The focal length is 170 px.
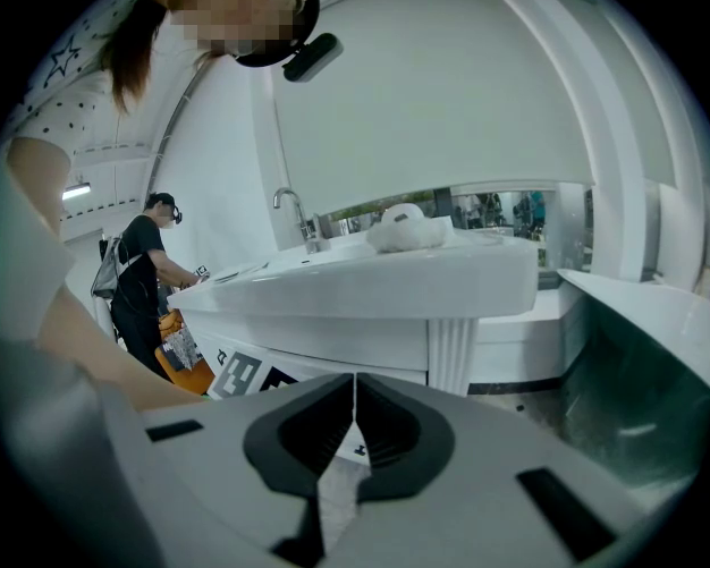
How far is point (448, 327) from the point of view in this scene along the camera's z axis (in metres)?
0.141

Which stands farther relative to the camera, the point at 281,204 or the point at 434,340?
the point at 281,204

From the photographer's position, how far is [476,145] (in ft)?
1.583

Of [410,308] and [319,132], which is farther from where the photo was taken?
[319,132]

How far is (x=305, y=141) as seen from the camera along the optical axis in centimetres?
73.4

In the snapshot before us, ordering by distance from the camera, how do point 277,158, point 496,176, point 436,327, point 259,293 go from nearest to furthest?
point 436,327, point 259,293, point 496,176, point 277,158

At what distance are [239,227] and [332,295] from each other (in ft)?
3.455

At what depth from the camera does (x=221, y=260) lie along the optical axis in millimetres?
1075

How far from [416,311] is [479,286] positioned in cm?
4.4

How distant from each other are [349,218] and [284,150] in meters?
0.583

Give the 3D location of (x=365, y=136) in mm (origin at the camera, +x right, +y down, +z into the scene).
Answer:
(46, -667, 633)

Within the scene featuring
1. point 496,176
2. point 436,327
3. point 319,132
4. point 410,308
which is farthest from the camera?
point 319,132

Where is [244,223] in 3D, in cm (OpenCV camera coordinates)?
(-63.2, -34.4, 85.4)

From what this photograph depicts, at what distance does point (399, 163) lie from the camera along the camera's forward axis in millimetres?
631

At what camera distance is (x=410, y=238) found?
27.7 cm

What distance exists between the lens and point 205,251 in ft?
3.775

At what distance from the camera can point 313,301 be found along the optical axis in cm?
14.7

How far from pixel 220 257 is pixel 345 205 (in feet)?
3.294

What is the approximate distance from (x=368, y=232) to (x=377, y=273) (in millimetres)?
295

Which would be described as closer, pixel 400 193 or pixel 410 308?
pixel 410 308

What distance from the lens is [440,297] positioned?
0.339 feet

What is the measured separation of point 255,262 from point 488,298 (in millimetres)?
954

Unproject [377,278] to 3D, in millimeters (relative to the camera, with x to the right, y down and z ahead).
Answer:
(15, -4, 116)
